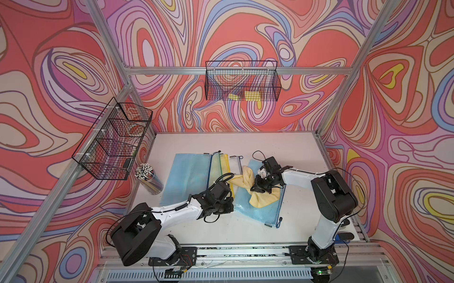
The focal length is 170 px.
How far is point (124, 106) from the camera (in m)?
0.94
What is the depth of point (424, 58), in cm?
58.9
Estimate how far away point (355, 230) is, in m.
0.82
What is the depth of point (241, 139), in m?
1.25
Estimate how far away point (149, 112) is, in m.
0.86
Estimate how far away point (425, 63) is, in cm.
59.1
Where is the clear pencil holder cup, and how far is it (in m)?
(145, 173), 0.809 m
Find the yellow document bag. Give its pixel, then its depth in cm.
(224, 164), 105.2 cm
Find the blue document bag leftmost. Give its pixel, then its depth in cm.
(188, 175), 101.3 cm
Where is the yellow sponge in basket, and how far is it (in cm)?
(253, 94), 93.0 cm
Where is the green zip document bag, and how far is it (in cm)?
(215, 172), 101.2 cm
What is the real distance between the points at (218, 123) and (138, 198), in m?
0.67
